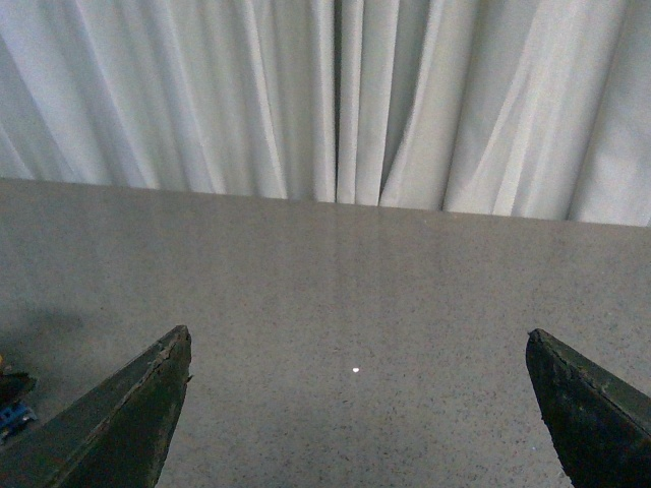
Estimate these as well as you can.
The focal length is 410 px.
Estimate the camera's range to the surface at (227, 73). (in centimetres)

63

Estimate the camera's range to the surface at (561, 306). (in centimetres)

45

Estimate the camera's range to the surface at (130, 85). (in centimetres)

67

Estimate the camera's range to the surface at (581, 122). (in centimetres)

54

